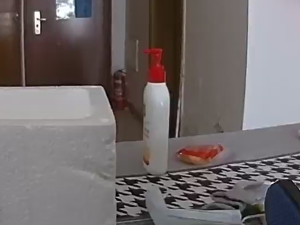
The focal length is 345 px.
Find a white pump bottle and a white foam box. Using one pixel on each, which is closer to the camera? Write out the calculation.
White pump bottle: pixel (156, 118), depth ≈ 52.8 cm
White foam box: pixel (19, 179), depth ≈ 26.6 cm
Comparison: 26.6 < 52.8
Closer: white foam box
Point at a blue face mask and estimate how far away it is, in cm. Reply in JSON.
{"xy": [190, 216], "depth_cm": 34.1}
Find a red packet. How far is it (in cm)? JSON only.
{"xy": [201, 153], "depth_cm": 57.8}
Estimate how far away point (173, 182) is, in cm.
51.4
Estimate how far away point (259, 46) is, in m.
1.557
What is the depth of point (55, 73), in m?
3.996
